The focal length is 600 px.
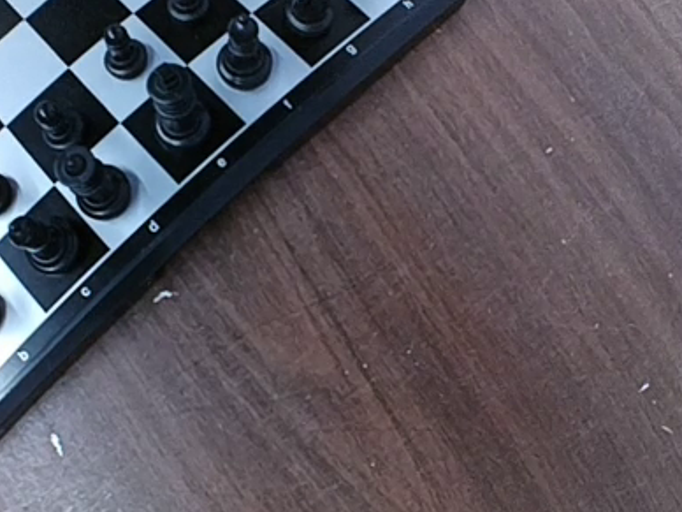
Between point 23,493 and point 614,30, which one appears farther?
point 614,30

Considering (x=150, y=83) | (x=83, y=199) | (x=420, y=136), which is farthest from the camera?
(x=420, y=136)

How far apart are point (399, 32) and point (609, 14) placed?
0.11 metres

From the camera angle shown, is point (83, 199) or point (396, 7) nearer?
point (83, 199)

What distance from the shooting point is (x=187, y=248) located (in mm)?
209

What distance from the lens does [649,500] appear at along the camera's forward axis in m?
0.22

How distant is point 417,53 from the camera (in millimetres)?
232

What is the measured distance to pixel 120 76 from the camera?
0.20m

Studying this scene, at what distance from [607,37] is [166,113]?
0.20 meters

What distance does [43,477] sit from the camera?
0.19 m

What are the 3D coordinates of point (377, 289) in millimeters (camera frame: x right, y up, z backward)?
(13, -12, -216)

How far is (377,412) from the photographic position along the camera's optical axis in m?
0.21

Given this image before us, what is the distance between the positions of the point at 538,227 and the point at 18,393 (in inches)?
7.97

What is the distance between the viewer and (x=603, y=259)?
0.23 m

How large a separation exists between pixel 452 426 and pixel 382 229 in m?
0.08

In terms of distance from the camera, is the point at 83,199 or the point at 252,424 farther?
the point at 252,424

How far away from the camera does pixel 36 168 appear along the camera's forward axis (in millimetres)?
189

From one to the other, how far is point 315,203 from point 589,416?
13.8 centimetres

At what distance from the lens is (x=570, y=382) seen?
0.22 metres

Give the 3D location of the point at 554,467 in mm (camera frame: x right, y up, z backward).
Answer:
(85, -83, -216)

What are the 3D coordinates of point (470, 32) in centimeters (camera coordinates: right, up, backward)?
(5.5, 9.4, -23.6)

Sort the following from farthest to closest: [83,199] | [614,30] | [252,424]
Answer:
[614,30], [252,424], [83,199]

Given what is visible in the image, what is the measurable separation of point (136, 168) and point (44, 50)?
62 mm
